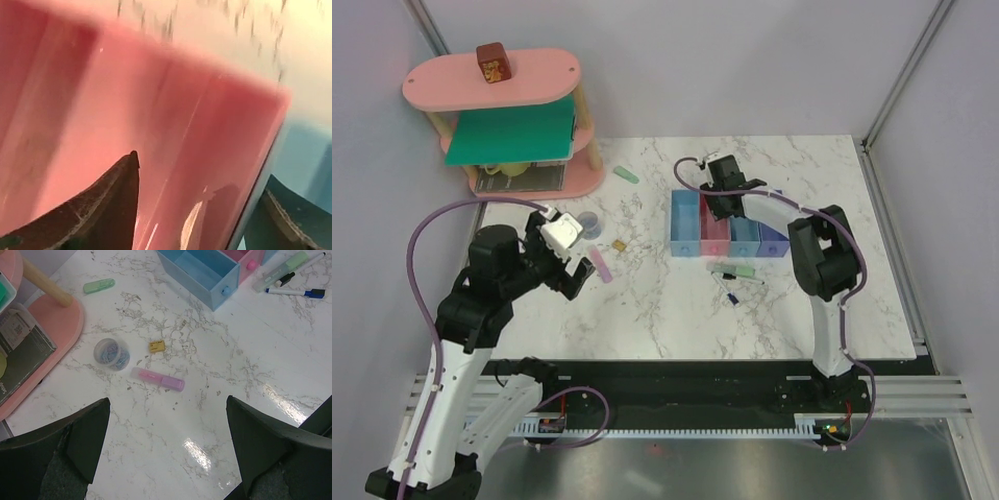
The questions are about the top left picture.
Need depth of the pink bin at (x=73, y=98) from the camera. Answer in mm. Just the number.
161
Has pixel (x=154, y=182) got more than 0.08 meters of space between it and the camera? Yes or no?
yes
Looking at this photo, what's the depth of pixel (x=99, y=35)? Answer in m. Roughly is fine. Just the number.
0.16
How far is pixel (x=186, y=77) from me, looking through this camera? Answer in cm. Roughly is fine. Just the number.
17
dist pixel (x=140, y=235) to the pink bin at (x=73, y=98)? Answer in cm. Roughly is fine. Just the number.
6
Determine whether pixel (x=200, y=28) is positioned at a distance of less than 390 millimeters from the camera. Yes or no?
yes
